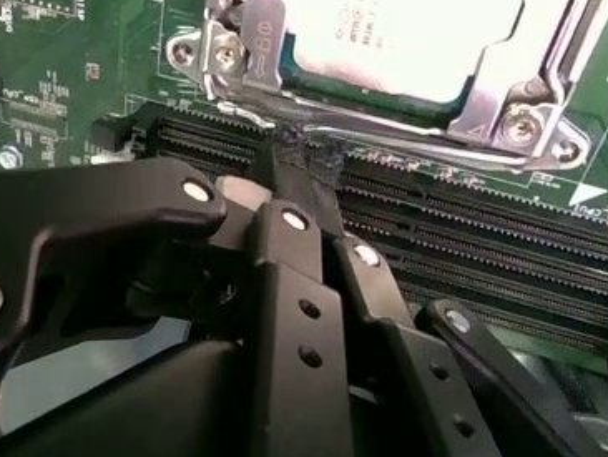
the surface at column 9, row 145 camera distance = 19.0 cm
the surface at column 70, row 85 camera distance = 17.5 cm
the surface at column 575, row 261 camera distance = 17.2 cm
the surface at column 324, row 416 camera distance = 7.5 cm
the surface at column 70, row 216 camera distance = 8.8 cm
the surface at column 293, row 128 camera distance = 16.5 cm
